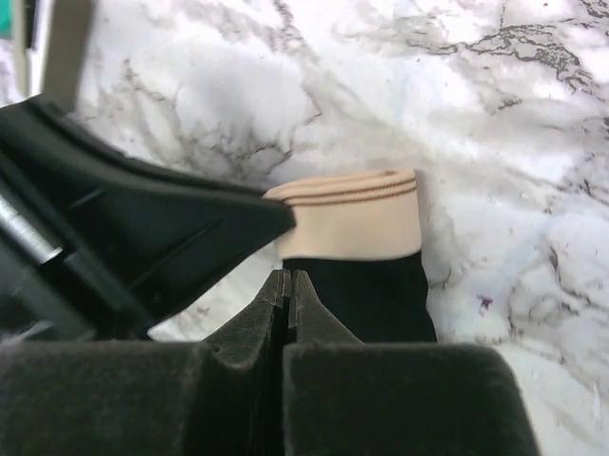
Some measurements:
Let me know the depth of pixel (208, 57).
8 in
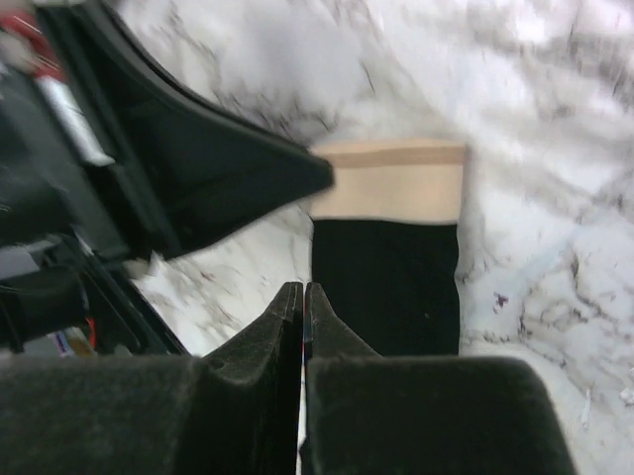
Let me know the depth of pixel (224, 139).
6 in
